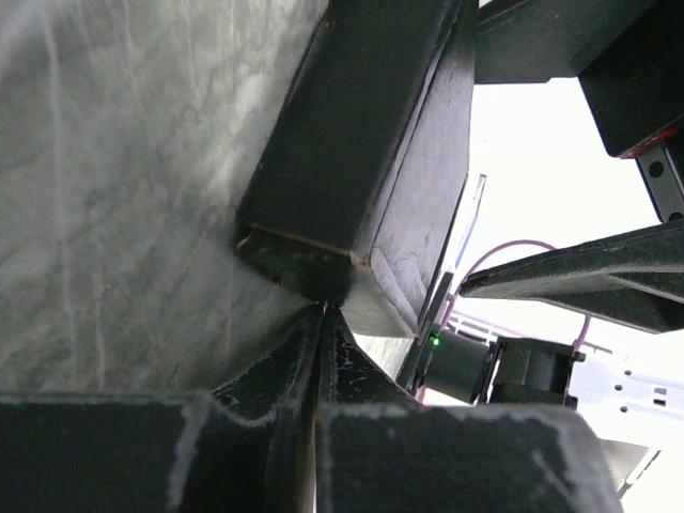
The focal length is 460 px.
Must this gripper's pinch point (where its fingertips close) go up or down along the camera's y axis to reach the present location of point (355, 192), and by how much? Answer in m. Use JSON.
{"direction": "up", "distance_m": 0.030}

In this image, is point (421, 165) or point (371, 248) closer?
point (371, 248)

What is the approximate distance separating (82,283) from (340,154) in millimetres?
50

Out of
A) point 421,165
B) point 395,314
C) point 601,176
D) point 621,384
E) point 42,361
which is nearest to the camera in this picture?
point 42,361

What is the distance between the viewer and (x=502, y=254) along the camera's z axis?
713 mm

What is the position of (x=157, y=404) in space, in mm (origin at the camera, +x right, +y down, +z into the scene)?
(-14, 11, 34)

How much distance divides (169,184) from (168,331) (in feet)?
0.092

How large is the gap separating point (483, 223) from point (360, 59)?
2.112 feet

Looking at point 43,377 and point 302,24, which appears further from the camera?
point 302,24

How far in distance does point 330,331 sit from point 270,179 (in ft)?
0.141

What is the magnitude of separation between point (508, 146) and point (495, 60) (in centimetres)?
47.7

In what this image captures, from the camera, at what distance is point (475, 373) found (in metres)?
0.446

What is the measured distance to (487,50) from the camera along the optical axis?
152 millimetres

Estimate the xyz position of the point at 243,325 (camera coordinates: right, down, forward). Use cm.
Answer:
(-2.4, 1.7, 11.1)

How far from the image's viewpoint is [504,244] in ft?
2.243

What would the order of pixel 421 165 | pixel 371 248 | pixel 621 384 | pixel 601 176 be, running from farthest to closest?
pixel 601 176
pixel 621 384
pixel 421 165
pixel 371 248

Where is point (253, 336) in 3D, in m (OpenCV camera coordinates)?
(-0.022, 0.020, 0.117)

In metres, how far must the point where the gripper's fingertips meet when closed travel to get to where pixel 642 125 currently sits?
0.132

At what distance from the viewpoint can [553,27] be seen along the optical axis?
0.493 feet

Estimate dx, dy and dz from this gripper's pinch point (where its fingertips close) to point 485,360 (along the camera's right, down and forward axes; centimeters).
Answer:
(14.8, 8.4, 30.4)

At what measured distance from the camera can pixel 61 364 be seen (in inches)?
2.50

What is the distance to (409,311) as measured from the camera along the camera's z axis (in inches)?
5.83

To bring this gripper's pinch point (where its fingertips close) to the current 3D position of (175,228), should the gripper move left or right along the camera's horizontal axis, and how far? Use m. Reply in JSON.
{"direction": "left", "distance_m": 0.022}

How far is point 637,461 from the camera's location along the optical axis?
0.657 m

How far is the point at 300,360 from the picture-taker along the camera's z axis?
96 mm

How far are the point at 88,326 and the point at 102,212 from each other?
17mm

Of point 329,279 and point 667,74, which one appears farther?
point 667,74
